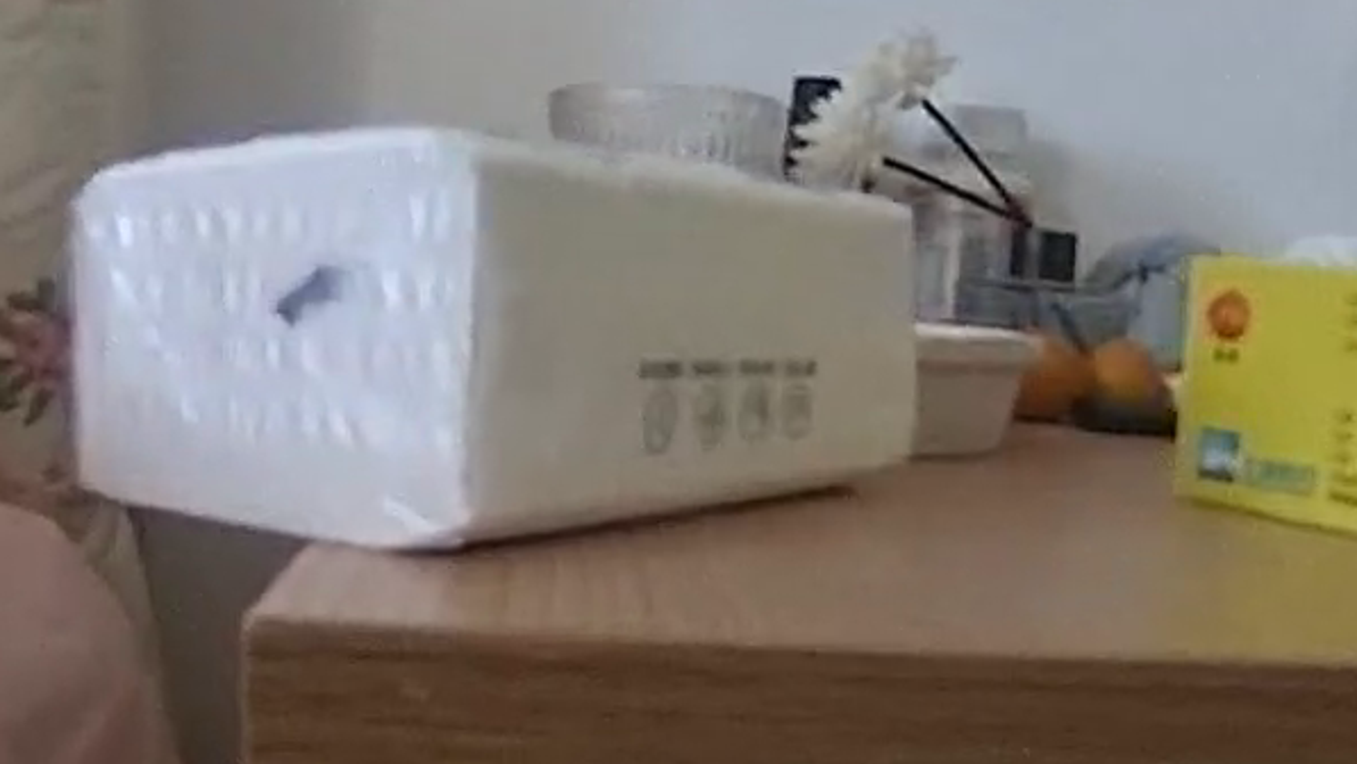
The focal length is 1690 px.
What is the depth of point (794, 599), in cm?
21.9
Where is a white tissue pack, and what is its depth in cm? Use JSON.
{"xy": [380, 337], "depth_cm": 23.3}
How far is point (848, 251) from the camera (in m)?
0.306
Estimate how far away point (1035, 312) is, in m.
0.562
